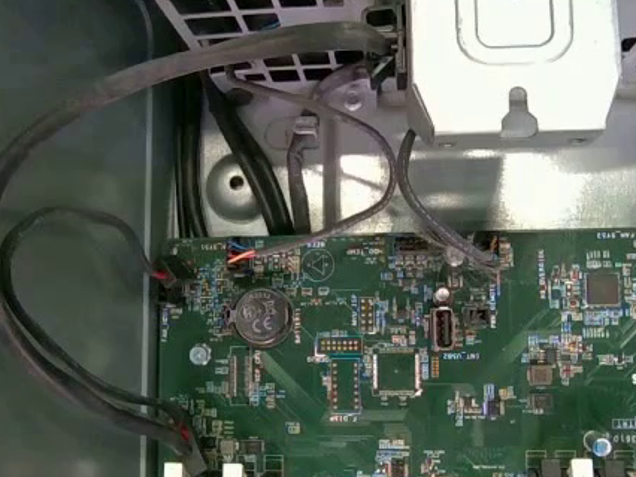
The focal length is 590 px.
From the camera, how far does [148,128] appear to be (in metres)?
0.232

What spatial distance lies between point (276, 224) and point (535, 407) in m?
0.119

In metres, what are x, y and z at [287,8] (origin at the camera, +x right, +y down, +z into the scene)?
(-0.009, -0.071, 0.188)

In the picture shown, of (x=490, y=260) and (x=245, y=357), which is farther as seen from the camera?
(x=245, y=357)

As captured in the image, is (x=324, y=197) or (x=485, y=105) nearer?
(x=485, y=105)

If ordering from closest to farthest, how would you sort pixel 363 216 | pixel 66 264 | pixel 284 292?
pixel 66 264
pixel 363 216
pixel 284 292

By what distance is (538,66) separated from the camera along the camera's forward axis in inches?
5.41

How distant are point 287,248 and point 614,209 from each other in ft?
0.417

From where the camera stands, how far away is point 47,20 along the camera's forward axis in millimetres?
169

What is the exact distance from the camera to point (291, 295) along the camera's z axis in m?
0.220

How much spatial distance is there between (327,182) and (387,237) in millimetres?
38

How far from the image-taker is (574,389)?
201mm

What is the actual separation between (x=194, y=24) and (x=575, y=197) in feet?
0.499

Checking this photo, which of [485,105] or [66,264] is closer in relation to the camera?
[485,105]

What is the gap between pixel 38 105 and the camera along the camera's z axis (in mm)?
163

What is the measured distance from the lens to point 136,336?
21.2 centimetres

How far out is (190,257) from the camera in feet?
0.747

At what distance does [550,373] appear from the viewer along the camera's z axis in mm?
201

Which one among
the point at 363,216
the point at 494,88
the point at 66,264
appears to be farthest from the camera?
the point at 363,216

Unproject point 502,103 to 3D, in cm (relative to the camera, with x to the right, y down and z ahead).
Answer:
(4.3, -3.1, 13.8)

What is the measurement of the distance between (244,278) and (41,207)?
0.267 ft

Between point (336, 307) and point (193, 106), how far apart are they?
4.19 inches

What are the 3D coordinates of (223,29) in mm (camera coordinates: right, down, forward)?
(-31, -69, 202)
